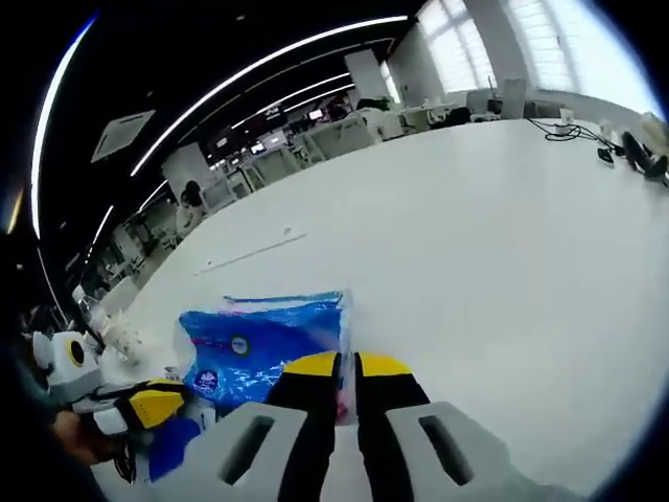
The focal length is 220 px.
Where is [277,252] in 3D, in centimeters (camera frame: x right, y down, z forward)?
(-10.1, -0.4, 32.4)

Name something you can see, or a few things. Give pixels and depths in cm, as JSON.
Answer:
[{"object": "blue bag", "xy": [267, 342], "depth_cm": 14.3}]

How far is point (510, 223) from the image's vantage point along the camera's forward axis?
0.618 ft

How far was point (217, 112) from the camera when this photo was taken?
3994 millimetres

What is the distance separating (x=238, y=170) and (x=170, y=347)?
11.632 ft

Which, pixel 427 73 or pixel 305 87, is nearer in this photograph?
pixel 427 73

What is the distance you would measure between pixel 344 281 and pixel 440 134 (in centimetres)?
69.1

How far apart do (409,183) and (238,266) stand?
0.32 m

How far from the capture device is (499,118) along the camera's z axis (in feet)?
4.19

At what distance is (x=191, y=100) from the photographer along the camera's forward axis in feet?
8.46

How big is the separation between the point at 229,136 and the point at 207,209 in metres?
1.31

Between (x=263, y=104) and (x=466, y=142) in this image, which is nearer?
(x=466, y=142)

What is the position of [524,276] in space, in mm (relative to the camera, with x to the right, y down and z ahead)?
(148, 18, 136)

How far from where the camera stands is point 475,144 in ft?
1.42

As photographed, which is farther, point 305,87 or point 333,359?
point 305,87

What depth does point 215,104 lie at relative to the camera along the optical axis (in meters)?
3.59

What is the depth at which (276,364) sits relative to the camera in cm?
13.7

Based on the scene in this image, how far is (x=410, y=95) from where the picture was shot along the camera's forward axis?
4.10 m
